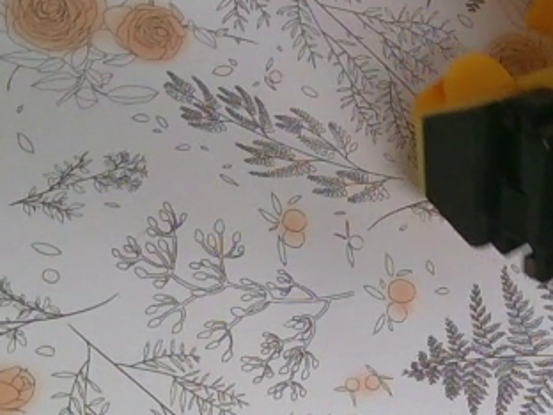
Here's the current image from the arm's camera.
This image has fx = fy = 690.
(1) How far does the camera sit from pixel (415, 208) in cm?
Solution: 32.0 cm.
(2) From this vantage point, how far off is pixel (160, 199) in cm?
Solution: 31.0 cm.
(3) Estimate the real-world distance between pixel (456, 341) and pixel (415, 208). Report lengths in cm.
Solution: 6.5 cm.
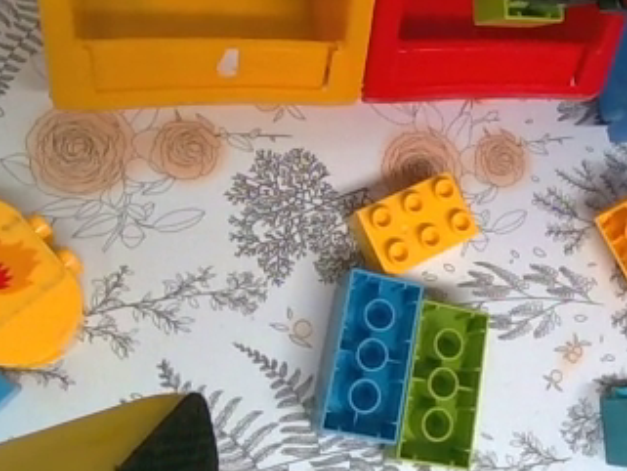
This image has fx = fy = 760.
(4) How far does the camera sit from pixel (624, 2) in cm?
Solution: 21.6 cm.
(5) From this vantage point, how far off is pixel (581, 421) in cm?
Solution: 34.7 cm.
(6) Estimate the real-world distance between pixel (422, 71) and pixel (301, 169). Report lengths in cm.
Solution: 6.9 cm.
